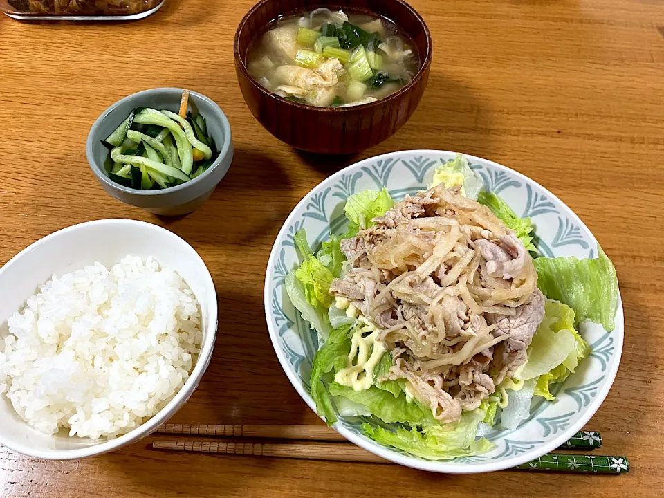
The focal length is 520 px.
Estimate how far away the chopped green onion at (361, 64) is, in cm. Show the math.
Edges: (353, 51), (364, 81)
True span ≈ 2.1 cm
Span in the image = √((364 - 353)² + (81 - 51)²) = 32 px
Distance = focal length · true span / span in the image = 520 · 2.1 / 32 = 34.1 cm
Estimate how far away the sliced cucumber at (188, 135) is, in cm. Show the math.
Edges: (167, 110), (210, 158)
True span ≈ 3.9 cm
Span in the image = √((210 - 167)² + (158 - 110)²) = 64 px
Distance = focal length · true span / span in the image = 520 · 3.9 / 64 = 31.7 cm
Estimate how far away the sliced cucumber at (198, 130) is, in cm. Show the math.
Edges: (194, 116), (197, 146)
True span ≈ 1.9 cm
Span in the image = √((197 - 194)² + (146 - 116)²) = 30 px
Distance = focal length · true span / span in the image = 520 · 1.9 / 30 = 32.9 cm
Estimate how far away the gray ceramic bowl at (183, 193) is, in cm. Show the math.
Edges: (85, 151), (233, 151)
True span ≈ 8.7 cm
Span in the image = 233 - 85 = 148 px
Distance = focal length · true span / span in the image = 520 · 8.7 / 148 = 30.6 cm
